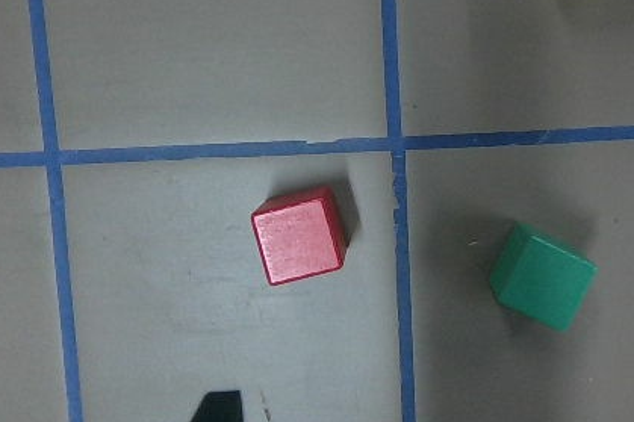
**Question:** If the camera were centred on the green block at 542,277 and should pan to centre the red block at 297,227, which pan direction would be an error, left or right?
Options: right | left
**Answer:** right

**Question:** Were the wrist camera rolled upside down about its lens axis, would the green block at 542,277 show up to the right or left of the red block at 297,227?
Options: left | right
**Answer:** left

